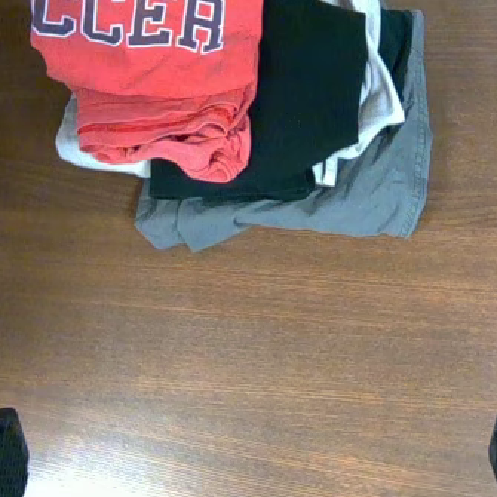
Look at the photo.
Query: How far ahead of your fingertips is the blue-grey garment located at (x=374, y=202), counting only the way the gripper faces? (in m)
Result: 0.343 metres ahead.
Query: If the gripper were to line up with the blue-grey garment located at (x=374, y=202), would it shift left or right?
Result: It's right for the blue-grey garment located at (x=374, y=202).
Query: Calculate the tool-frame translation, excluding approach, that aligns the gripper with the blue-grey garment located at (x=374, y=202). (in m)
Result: Go 0.100 metres to the right and 0.071 metres down.
